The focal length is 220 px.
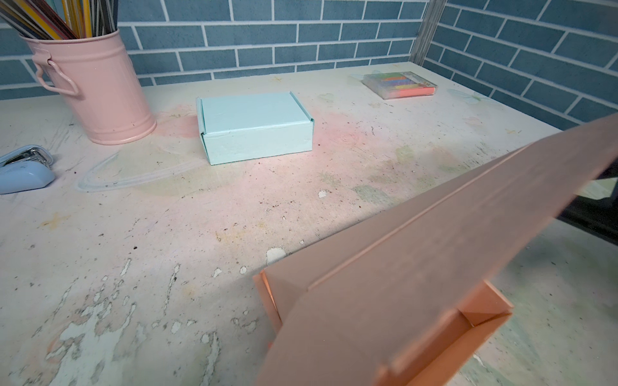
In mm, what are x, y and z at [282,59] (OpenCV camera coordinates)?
(-48, -369, 567)

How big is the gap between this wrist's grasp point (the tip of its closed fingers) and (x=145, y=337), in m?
0.143

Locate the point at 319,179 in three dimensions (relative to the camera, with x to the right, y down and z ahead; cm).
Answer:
(2.5, -3.9, 29.4)

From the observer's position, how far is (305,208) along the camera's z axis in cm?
25.9

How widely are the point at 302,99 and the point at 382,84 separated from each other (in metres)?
0.194

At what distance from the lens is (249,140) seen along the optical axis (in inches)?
11.61

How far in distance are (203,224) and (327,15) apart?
23.18 inches

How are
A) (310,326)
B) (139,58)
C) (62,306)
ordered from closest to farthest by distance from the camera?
(310,326) → (62,306) → (139,58)

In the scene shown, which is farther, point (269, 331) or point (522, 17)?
point (522, 17)

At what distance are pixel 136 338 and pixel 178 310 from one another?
0.101ft

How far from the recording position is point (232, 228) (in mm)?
234

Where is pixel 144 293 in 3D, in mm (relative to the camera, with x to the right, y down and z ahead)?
(-135, 66, 186)

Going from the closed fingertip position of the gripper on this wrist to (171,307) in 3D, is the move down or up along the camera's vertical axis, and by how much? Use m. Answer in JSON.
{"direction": "down", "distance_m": 0.024}

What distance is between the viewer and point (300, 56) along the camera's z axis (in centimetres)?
58.0

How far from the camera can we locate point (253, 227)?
0.774 feet

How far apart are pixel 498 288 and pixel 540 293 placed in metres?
0.039

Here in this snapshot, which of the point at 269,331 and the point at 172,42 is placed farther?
the point at 172,42

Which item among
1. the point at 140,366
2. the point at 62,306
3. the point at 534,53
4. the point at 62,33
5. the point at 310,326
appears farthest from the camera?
the point at 534,53

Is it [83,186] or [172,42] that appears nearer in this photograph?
[83,186]

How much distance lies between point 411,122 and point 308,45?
1.146 feet

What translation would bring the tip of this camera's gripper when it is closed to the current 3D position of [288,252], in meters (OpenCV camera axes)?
(-0.011, -0.012, 0.125)

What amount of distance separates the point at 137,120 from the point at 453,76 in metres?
0.823

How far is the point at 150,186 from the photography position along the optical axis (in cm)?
26.7

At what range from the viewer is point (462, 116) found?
1.485ft

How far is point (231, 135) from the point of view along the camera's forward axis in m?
0.284

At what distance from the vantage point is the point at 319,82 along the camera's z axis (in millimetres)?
528

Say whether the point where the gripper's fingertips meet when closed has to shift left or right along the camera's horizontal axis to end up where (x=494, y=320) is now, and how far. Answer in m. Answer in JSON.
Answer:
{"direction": "right", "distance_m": 0.151}
